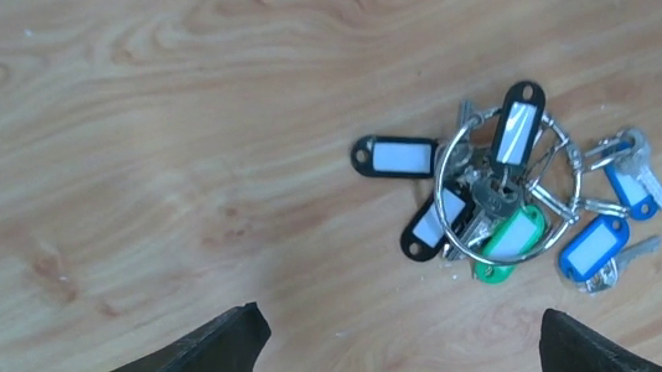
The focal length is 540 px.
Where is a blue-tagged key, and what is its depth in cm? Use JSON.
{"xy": [600, 241], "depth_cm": 30.2}
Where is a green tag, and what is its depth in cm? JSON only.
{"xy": [520, 232], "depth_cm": 29.0}
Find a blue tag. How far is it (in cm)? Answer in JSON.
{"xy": [636, 200], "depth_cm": 30.5}
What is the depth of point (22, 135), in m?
0.258
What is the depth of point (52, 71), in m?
0.259
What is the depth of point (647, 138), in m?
0.305
